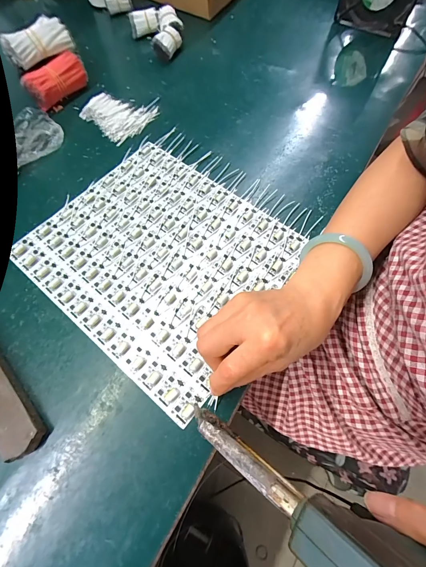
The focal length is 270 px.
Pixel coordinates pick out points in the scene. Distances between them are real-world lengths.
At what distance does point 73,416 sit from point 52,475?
0.155 feet

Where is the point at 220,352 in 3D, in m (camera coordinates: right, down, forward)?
(0.006, 0.056, 0.223)

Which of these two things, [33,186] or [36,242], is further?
[33,186]

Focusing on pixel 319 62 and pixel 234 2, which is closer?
pixel 319 62

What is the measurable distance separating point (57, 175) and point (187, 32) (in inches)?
15.40

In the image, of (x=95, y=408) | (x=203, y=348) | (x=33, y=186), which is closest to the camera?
(x=203, y=348)

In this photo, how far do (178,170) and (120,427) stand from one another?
321 millimetres

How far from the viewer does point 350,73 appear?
54.7 cm

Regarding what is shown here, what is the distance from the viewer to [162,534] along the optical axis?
22.2 cm

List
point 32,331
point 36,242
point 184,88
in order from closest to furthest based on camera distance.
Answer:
point 32,331, point 36,242, point 184,88

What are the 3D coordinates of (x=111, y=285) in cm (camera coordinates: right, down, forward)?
(-11.5, 0.2, 31.1)

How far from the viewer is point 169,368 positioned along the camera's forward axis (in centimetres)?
27.3

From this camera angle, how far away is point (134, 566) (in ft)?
0.703

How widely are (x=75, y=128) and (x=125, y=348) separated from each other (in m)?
0.369

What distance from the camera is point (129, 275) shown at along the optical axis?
12.43 inches

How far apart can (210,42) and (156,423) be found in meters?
0.640

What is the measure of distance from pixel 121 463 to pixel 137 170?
1.137 feet

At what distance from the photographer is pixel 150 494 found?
233 mm

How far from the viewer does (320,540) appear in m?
0.137

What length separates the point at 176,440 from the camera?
248 mm

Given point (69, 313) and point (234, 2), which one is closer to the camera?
point (69, 313)

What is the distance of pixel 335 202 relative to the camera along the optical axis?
1.145 feet

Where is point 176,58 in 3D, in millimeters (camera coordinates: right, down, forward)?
(-67, -414, 506)
